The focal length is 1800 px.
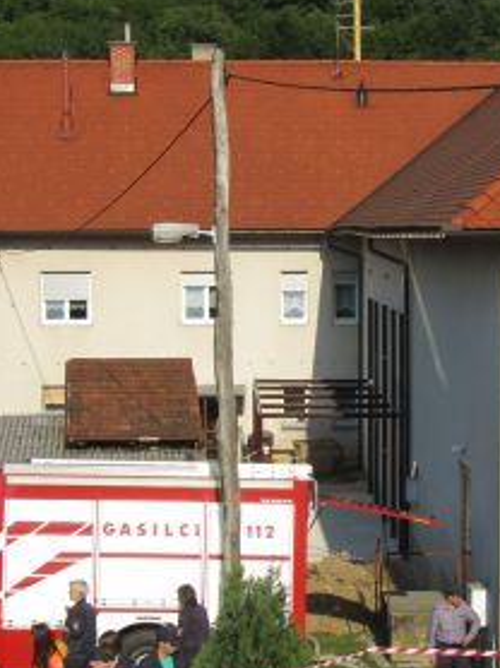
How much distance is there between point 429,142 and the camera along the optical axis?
4118cm

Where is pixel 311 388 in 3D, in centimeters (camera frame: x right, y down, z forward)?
(125, 111, 3681)

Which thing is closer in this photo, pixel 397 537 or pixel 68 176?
pixel 397 537

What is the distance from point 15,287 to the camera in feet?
127

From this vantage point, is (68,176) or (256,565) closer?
(256,565)

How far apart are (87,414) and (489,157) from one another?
8.13 m

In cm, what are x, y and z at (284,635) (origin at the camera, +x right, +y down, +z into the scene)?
(32, 281, 1673)

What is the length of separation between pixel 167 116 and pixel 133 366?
11.5 meters

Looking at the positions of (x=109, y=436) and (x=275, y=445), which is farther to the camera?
(x=275, y=445)

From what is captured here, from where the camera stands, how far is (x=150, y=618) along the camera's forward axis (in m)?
20.7

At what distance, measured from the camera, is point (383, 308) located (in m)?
33.2

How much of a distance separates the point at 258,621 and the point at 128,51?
27.5 metres

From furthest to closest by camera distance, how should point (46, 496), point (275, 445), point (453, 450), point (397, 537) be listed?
point (275, 445) > point (397, 537) > point (453, 450) > point (46, 496)

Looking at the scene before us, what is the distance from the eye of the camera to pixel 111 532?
2064 cm

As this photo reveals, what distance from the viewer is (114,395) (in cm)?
3072

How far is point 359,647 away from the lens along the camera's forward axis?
23524 millimetres

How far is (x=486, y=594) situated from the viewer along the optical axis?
2215 centimetres

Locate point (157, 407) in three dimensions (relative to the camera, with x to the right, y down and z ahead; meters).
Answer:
(-1.56, 1.24, 30.54)

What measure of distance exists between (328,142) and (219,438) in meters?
22.7

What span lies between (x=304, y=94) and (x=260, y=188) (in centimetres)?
426

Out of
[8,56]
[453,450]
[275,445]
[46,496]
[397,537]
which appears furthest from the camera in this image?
[8,56]

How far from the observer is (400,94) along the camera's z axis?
43.4 m

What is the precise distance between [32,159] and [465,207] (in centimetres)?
2052
